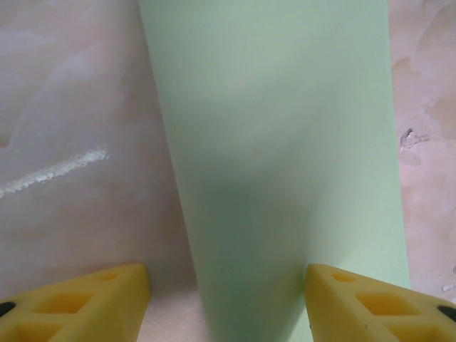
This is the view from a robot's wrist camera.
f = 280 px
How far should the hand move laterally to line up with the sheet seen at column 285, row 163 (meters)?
0.020 m right
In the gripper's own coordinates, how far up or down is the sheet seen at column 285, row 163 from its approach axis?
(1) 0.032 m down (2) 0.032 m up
(2)
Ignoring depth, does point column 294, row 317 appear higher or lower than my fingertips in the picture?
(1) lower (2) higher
(1)
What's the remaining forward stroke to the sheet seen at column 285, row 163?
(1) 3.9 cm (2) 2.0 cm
(2)
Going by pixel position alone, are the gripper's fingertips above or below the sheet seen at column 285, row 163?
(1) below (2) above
(1)
